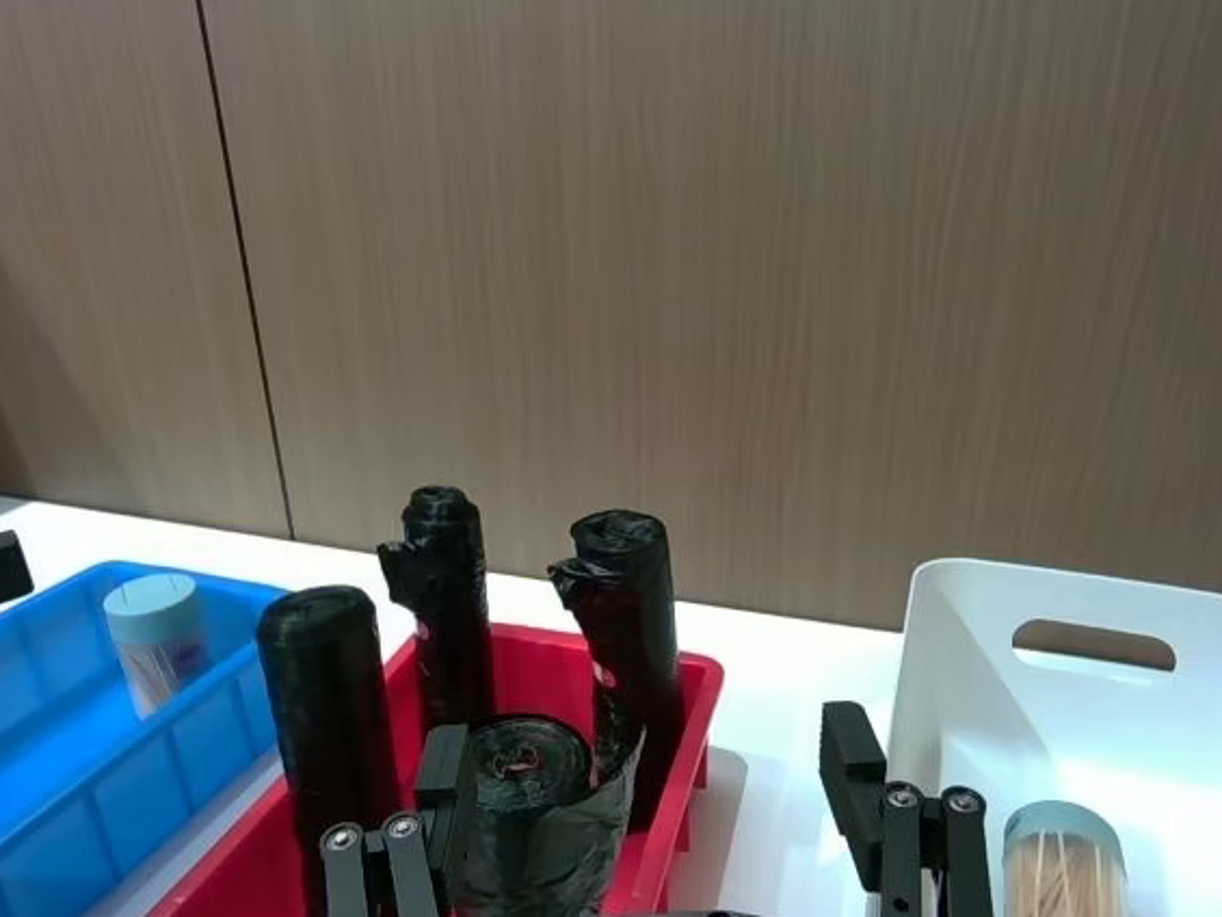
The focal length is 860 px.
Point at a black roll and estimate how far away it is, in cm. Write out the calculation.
Location: (316, 634)
Edge pixels: (286, 770), (391, 755)
Size in the image = sqrt((391 - 286)^2 + (770 - 755)^2) = 106 px
Physical size ≈ 4.1 cm
Depth = focal length * physical size / size in the image = 860 * 4.1 / 106 = 33.3 cm
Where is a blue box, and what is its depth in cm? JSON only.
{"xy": [124, 786], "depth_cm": 39.6}
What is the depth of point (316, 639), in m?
0.318
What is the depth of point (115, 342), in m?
0.737
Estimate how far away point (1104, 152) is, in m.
0.475
